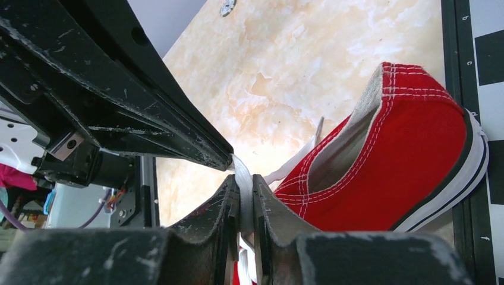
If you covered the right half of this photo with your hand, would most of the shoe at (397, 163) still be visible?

no

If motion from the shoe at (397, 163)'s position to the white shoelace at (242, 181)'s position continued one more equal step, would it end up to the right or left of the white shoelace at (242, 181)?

left

